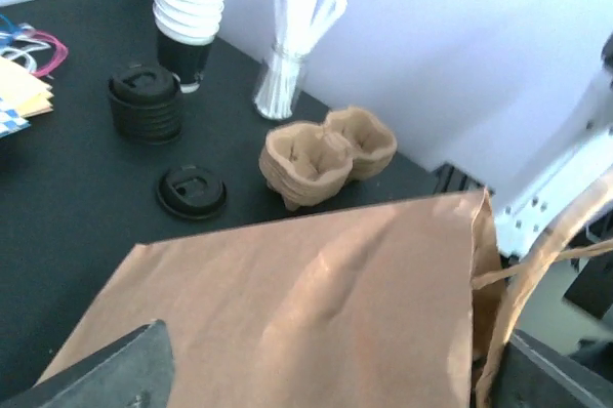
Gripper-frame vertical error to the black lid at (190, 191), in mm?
down: 123 mm
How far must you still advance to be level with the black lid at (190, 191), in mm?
~388 mm
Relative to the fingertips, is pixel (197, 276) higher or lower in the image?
higher
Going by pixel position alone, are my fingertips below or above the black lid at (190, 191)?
below
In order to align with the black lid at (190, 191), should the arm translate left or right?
left
